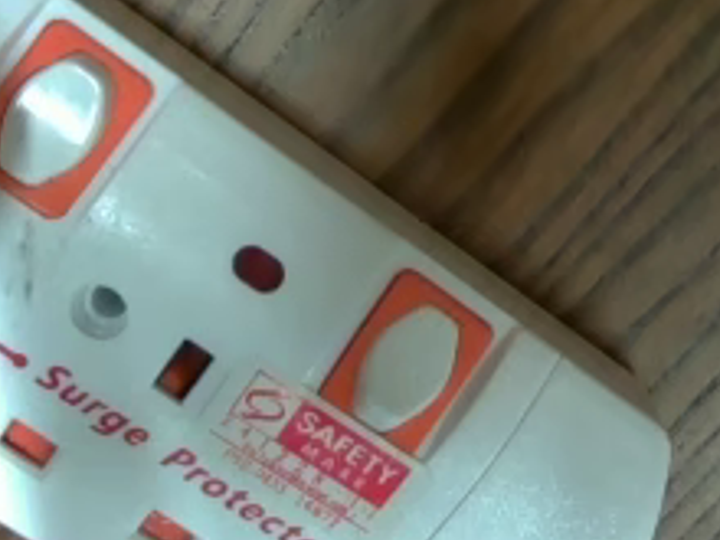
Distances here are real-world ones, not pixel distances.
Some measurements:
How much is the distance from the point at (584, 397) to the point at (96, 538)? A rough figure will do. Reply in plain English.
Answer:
The distance of the point at (584, 397) from the point at (96, 538) is about 7 cm.
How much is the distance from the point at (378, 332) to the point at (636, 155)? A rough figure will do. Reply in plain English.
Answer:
The straight-line distance between the point at (378, 332) and the point at (636, 155) is 5 cm.
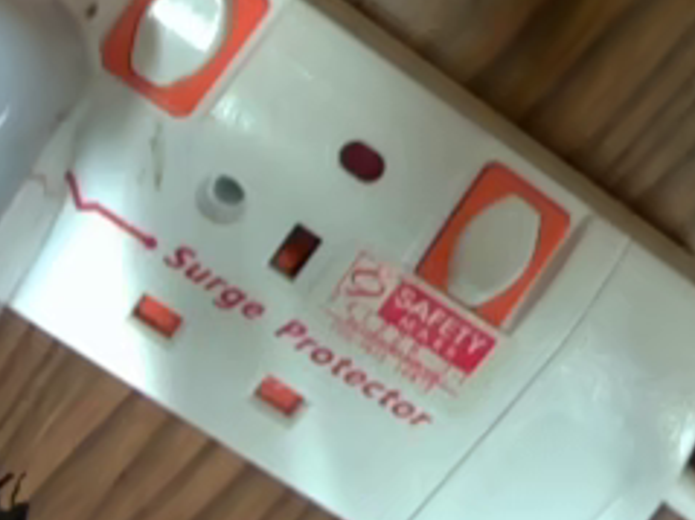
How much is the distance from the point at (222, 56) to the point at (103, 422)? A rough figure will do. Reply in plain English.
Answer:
The distance of the point at (222, 56) from the point at (103, 422) is about 9 cm.
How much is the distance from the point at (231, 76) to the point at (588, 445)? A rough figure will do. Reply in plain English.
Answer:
The straight-line distance between the point at (231, 76) and the point at (588, 445) is 8 cm.
